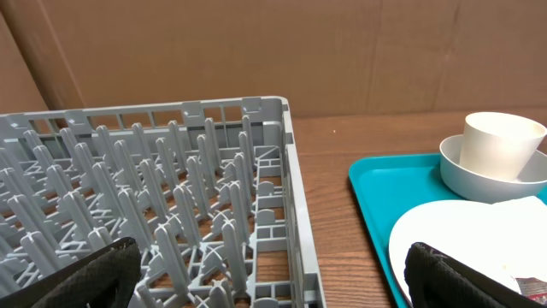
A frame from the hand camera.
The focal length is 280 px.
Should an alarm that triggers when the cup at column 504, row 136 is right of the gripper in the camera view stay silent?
no

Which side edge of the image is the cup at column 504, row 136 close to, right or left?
right

